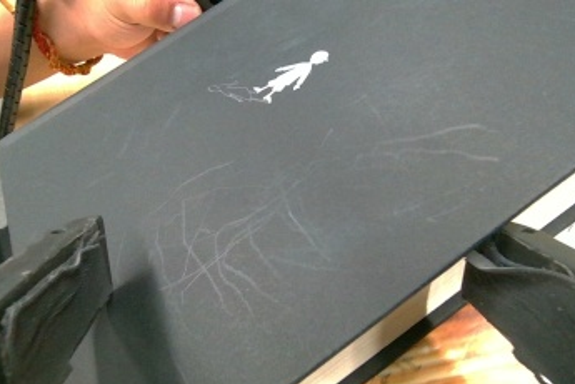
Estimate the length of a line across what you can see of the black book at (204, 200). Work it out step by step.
Real size ≈ 16.4 cm
Edges: (5, 200), (532, 200)
Apparent size = 532 − 5 = 527 px
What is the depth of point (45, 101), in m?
0.340
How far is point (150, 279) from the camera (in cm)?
9.5
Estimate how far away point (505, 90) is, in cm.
9.7
